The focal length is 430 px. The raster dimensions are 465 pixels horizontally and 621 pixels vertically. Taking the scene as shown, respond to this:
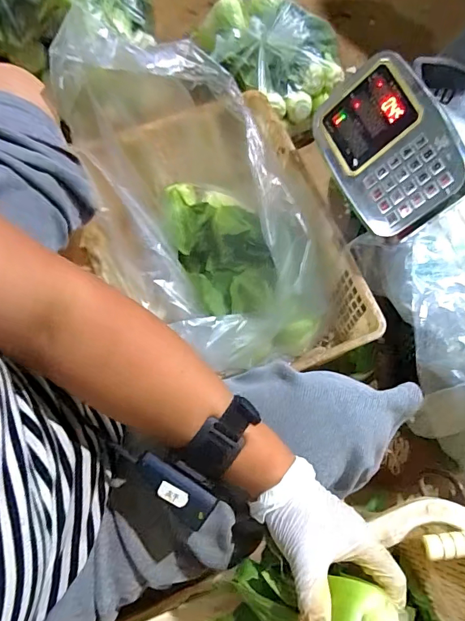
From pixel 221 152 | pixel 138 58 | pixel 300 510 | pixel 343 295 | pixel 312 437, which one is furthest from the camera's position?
pixel 221 152

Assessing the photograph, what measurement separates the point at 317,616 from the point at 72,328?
0.255 m

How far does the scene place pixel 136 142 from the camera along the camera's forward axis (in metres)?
0.759

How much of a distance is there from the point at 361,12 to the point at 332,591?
1.337 meters

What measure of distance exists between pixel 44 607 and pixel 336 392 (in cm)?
30.2

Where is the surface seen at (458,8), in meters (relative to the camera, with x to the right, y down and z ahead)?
(0.586, -0.748, 1.107)

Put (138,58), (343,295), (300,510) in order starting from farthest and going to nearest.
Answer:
(343,295)
(138,58)
(300,510)

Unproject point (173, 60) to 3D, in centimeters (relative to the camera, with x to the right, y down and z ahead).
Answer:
(-5.8, -27.8, 54.3)

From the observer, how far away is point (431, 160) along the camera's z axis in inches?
21.69

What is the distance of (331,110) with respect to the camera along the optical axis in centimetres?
64.2

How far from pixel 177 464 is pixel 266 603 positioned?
122 mm

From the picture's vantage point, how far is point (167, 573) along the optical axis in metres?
0.372

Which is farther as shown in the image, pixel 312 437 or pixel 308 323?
pixel 308 323

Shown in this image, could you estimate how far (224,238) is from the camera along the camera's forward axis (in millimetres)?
773

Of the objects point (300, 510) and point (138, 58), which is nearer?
point (300, 510)

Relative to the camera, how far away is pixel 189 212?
82.3 cm

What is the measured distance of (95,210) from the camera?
0.633 m

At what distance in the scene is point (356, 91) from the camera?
62.5 cm

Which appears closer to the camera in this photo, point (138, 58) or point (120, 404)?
point (120, 404)

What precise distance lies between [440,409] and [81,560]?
0.513m

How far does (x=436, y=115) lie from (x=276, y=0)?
1.851 ft

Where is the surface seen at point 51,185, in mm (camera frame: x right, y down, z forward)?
(-202, -137, 558)

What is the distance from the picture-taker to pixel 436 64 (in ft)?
2.638
